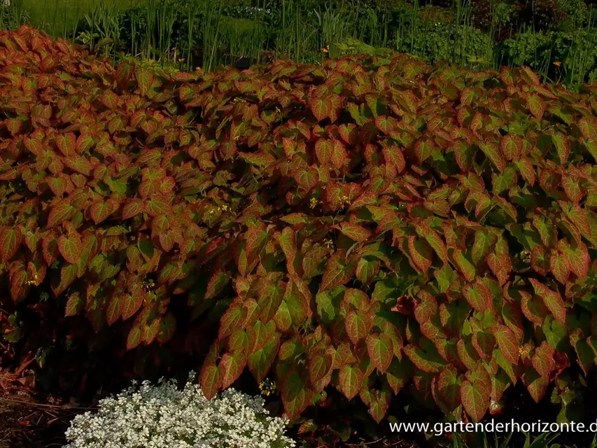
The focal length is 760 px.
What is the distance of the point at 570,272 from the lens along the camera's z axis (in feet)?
7.65

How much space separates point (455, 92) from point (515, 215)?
858mm

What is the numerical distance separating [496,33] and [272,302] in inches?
460

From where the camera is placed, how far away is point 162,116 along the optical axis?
10.7ft

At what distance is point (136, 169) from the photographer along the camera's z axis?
2.87m

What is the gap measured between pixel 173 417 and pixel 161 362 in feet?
1.77

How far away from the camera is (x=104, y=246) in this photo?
108 inches

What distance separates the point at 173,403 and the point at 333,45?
2.76m

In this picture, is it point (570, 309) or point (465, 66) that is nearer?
point (570, 309)

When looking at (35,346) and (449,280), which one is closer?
(449,280)

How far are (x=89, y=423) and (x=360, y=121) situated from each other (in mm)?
1417

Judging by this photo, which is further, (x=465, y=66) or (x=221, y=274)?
(x=465, y=66)

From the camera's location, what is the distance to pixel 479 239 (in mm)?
2286

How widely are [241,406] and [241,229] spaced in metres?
0.56

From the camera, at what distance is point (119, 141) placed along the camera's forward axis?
125 inches

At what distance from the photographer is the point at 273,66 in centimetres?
334

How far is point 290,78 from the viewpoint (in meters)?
3.22

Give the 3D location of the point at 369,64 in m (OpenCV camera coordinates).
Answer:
(0.31, -0.70, 3.34)

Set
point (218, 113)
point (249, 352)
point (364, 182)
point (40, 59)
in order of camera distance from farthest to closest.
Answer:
1. point (40, 59)
2. point (218, 113)
3. point (364, 182)
4. point (249, 352)

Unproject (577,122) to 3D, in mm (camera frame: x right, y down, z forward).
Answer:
(1026, -372, 2817)

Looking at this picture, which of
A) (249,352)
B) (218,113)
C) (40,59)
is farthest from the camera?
(40,59)

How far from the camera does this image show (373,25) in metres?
4.85

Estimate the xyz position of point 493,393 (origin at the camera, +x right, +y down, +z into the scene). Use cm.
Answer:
(57, 50, 224)
